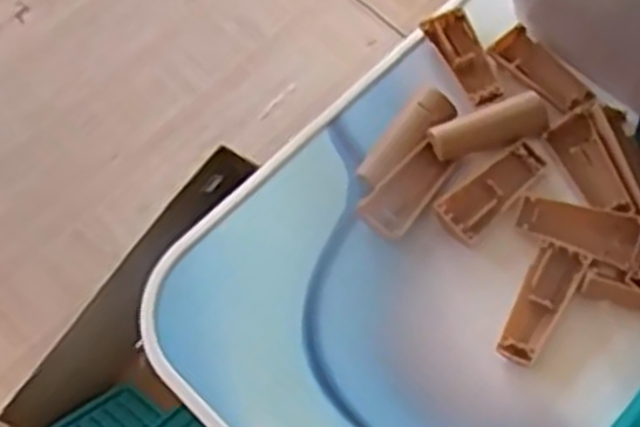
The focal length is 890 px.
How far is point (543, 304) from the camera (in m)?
0.341
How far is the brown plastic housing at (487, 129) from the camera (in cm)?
37.5
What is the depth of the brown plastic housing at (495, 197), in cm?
36.8
